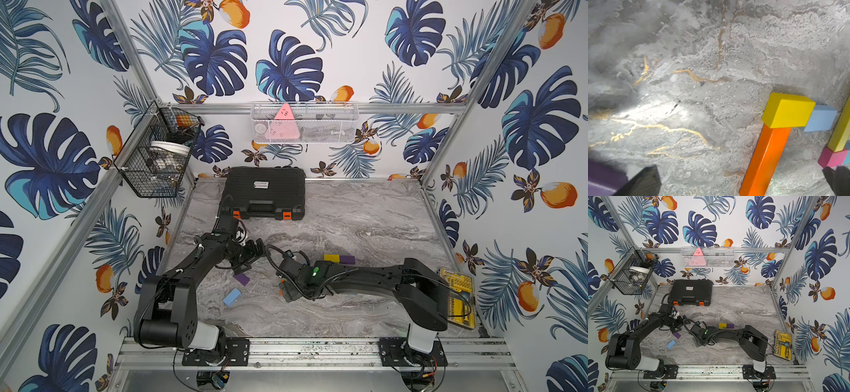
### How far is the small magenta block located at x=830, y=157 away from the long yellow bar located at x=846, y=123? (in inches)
2.3 inches

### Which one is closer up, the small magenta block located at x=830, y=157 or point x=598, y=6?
Point x=598, y=6

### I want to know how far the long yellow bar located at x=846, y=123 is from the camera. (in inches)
10.5 inches

